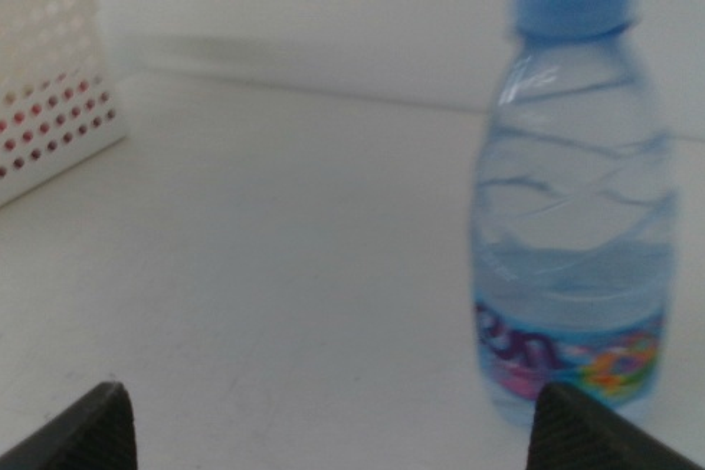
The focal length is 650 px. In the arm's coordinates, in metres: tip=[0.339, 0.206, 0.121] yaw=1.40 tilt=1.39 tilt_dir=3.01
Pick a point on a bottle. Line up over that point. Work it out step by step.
Bottle: pixel (579, 216)
Spot straight below the gripper: below the picture
Gap right in the picture ≈ 0.075 m
Gap up in the picture ≈ 0.088 m
Picture right, in the arm's axes = (cos(yaw), sin(yaw)) = (cos(1.40), sin(1.40)) = (0.170, 0.985)
Picture up, in the arm's axes = (-sin(yaw), cos(yaw)) = (-0.985, 0.170)
Move = gap right × picture right + gap up × picture up = 0.075 × (0.170, 0.985) + 0.088 × (-0.985, 0.170) = (-0.074, 0.089) m
New position = tip + move = (0.339, 0.206) + (-0.074, 0.089) = (0.265, 0.295) m
Length of the move = √((-0.074)² + 0.089²) = 0.116 m
Lined up to begin with (within 0.02 m)? 0.116 ≥ 0.02, so no
